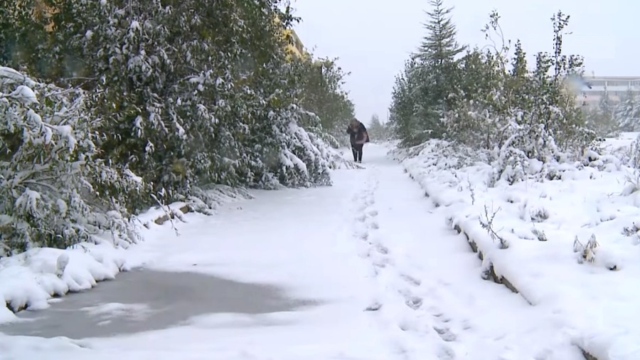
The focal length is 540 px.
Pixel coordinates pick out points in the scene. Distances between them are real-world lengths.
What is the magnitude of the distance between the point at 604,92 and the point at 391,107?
14.2 metres

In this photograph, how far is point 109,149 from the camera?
725 centimetres

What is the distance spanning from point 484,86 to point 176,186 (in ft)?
30.3

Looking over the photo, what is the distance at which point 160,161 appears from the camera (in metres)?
7.82

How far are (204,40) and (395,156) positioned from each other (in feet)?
48.9

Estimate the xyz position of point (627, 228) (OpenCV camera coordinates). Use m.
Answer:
(2.65, 0.41, 4.69)

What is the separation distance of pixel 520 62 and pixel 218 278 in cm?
954

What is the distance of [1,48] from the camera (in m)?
7.90

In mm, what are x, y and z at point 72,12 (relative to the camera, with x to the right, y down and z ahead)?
(-3376, -2281, 7418)

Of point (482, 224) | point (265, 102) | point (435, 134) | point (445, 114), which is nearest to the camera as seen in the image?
point (482, 224)

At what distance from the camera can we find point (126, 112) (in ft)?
22.0

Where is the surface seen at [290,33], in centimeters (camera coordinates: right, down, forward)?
(-63, -314, 1164)

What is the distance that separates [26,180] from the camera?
4703 mm

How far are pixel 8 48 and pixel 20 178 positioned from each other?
4.27 metres

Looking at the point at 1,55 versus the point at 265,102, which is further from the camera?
the point at 265,102

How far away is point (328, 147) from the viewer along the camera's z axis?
14664mm

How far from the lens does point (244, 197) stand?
962 centimetres

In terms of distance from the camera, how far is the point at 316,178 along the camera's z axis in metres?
11.6

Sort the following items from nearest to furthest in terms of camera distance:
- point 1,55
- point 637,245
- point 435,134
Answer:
1. point 637,245
2. point 1,55
3. point 435,134

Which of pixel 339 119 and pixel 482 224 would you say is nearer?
pixel 482 224

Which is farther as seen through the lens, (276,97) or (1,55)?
(276,97)

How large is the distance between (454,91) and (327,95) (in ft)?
19.8

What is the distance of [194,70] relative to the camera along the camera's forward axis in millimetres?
7984
